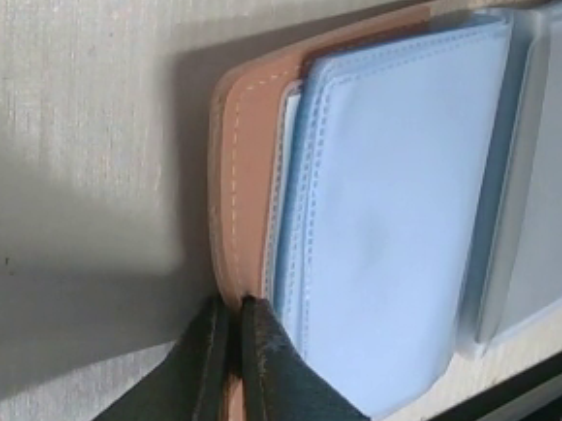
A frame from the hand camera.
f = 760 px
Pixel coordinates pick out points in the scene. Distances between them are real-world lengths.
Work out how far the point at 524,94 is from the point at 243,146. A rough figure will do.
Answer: 7 cm
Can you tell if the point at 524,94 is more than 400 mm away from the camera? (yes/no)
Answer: no
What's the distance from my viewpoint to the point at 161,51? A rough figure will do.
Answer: 12 cm
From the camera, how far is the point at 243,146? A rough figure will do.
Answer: 13 cm
